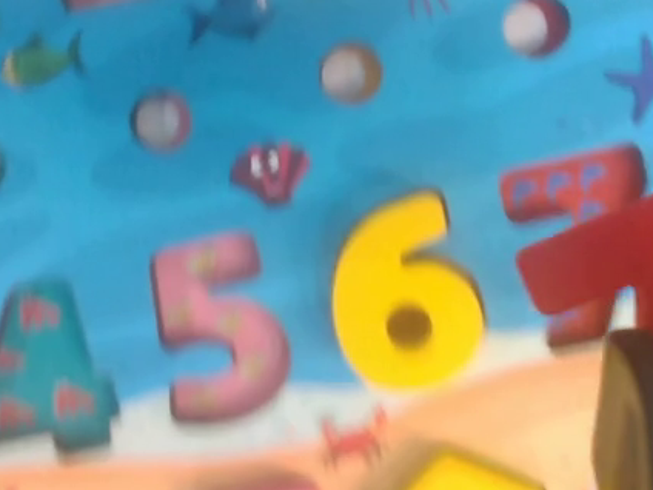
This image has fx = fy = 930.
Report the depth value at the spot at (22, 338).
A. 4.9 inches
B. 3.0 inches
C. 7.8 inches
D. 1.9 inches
C
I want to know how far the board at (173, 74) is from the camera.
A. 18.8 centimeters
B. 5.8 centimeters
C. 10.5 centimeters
A
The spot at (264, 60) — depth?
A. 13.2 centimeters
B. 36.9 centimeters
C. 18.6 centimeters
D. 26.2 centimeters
C
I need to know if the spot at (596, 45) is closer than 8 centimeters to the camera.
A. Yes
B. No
B
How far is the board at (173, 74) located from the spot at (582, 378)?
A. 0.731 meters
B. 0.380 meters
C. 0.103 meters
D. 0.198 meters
C
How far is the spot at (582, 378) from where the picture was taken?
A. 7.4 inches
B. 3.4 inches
A
